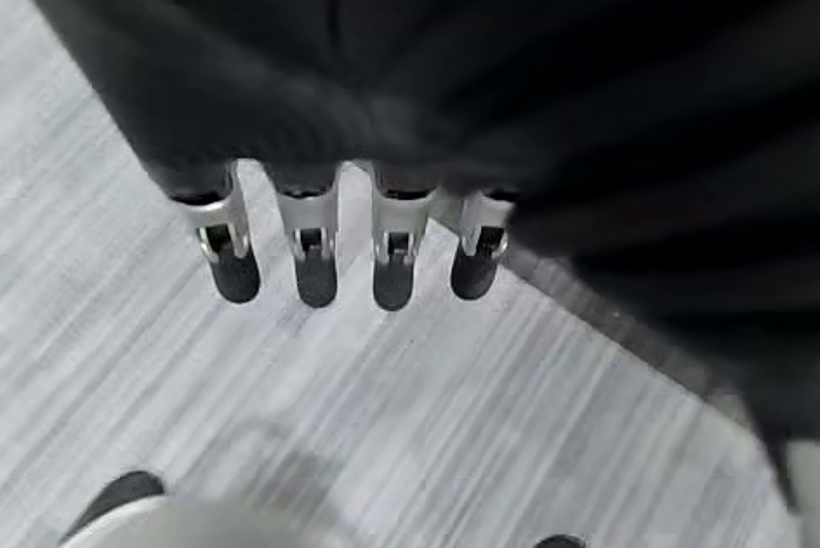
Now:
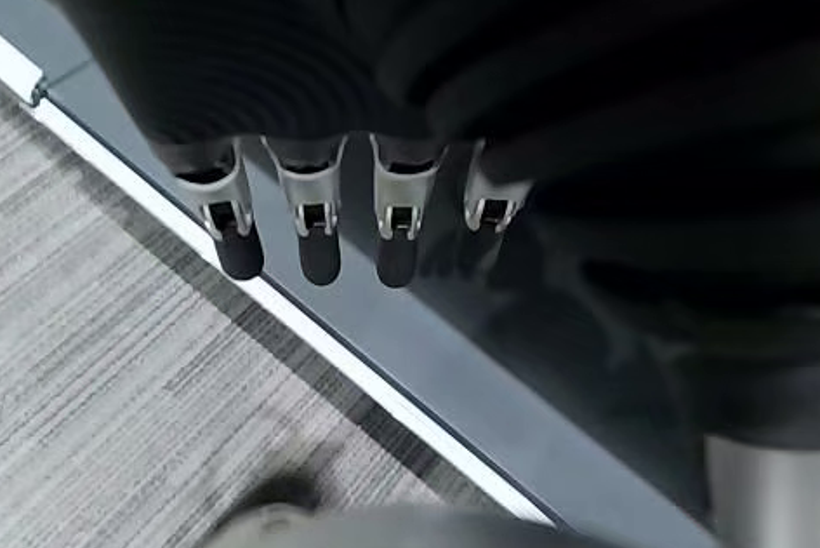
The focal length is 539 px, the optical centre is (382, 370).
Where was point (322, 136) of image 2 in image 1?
on the gripper
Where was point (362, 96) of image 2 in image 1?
on the gripper
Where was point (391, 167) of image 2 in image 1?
on the gripper
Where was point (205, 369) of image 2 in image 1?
hidden
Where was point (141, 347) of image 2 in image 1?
hidden
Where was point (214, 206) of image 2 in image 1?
on the gripper
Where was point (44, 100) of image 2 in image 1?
out of view
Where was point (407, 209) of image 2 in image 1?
on the gripper
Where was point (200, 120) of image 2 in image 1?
on the gripper
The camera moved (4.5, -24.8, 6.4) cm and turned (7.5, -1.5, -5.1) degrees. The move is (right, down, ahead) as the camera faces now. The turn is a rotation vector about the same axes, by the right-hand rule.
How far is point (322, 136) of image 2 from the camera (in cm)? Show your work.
In image 1: it moves with the camera, so can't triangulate
Depth ≈ 9.1 cm
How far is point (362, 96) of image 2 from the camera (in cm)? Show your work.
In image 1: it moves with the camera, so can't triangulate
Depth ≈ 7.9 cm
